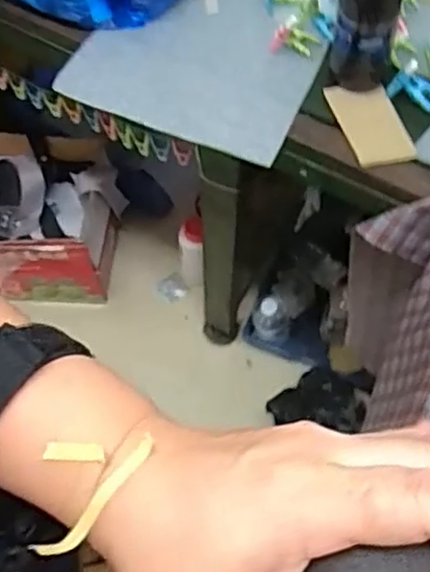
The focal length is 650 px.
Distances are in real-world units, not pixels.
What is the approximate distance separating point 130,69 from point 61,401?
1.721 ft

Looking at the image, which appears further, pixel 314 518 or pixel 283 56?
pixel 283 56

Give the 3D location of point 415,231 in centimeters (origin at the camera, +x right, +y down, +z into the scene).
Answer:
(20.4, -5.7, 65.1)

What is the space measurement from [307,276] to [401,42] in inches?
27.54

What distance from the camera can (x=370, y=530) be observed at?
0.642 feet

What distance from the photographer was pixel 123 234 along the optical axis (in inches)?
54.58

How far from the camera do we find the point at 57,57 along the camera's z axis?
75.1 centimetres

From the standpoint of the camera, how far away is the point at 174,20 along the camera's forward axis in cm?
73.3

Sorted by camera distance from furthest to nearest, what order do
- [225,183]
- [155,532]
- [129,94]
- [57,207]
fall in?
[57,207]
[225,183]
[129,94]
[155,532]

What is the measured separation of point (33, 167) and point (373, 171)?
0.83 metres

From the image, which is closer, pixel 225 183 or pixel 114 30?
pixel 114 30

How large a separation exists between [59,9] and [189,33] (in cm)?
14.8

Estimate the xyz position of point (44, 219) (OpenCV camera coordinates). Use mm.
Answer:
(-330, -136, 1290)

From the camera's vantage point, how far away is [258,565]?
20.6cm

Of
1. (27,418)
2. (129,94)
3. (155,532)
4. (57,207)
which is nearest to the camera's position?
(155,532)

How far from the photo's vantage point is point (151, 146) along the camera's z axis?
2.846ft

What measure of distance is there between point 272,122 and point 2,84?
48.5 centimetres

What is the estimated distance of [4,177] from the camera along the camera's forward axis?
51.75 inches

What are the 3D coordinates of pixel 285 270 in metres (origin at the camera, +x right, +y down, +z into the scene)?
(0.149, -0.039, 1.383)

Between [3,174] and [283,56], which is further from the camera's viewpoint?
[3,174]

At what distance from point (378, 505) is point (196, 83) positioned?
1.850 ft

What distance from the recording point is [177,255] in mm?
1406

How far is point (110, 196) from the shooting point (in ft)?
4.19
